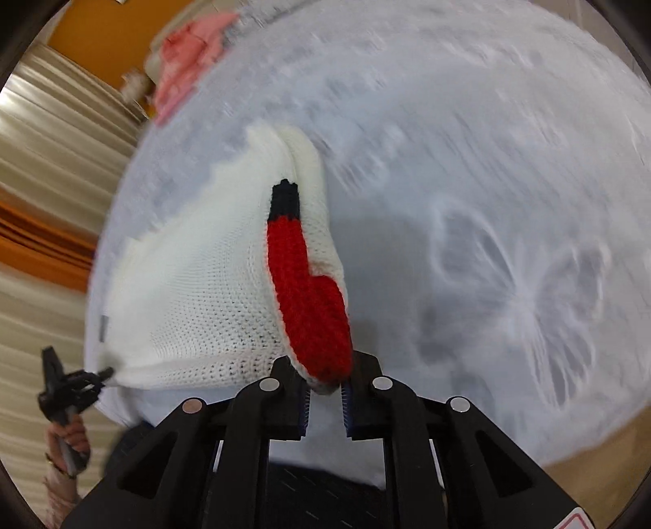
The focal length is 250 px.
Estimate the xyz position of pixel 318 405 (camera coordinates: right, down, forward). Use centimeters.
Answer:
(-0.5, 9.0, 15.8)

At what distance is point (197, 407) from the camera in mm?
64

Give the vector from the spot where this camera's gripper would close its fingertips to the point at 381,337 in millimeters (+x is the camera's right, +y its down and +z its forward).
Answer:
(34, 3, 25)

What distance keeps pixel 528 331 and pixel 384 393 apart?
108 millimetres

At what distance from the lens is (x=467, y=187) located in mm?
153

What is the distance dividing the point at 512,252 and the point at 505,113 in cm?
13.9

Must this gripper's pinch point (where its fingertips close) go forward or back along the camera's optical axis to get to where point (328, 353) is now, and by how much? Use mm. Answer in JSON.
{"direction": "back", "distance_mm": 42}

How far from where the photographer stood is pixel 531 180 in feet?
0.423

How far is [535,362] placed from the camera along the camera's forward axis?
0.339 feet

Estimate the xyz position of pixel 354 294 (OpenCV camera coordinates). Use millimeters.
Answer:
(20, 13, 172)

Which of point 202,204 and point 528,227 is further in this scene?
point 202,204

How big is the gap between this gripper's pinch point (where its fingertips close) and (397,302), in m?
0.055

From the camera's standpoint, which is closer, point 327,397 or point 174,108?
point 327,397

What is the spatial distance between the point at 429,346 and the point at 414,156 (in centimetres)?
14.6

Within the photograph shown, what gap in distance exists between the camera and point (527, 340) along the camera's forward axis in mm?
110

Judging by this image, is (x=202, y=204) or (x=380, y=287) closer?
(x=380, y=287)

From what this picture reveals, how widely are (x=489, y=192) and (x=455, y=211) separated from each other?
0.102 ft

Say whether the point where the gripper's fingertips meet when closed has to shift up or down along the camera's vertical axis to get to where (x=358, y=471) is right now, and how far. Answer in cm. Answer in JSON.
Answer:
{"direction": "down", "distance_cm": 9.4}

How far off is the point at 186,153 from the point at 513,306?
588 mm

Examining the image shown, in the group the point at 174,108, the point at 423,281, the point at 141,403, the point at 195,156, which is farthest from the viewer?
the point at 174,108

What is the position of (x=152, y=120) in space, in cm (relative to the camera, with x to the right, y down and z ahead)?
(-140.7, -124.7, 139.3)

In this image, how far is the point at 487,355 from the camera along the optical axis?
121 mm

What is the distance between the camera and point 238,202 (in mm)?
251

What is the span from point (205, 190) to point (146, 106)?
2296 millimetres

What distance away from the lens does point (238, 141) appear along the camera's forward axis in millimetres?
324

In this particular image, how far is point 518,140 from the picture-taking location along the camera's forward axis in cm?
13.9

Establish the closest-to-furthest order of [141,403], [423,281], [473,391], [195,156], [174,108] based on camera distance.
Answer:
1. [473,391]
2. [423,281]
3. [141,403]
4. [195,156]
5. [174,108]
